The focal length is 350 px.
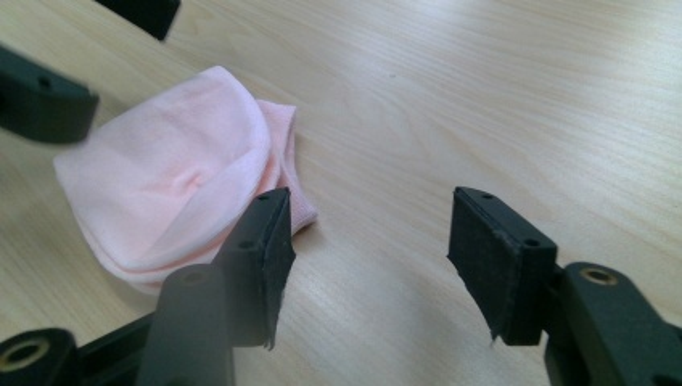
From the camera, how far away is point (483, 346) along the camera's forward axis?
0.115m

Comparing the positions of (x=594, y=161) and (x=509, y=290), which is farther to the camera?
(x=594, y=161)

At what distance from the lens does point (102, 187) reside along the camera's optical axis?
0.424ft

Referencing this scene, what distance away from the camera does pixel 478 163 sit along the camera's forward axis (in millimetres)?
162

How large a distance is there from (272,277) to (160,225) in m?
0.068

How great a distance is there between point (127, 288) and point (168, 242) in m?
0.038

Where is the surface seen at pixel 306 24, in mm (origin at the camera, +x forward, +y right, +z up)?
(242, -24, 116)

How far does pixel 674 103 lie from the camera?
18.4cm

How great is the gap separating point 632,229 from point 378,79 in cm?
14.0

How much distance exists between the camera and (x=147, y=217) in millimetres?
125

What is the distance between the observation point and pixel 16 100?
8.6 centimetres

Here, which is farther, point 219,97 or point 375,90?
point 375,90

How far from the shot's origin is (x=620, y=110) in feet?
0.597

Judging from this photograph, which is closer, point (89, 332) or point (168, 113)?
point (89, 332)

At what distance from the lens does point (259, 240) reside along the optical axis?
0.073 meters

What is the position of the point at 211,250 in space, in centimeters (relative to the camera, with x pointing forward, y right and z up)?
(10.9, -4.0, -1.8)

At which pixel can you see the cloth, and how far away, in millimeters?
[177,193], 136 millimeters

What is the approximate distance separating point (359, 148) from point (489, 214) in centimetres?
9.7
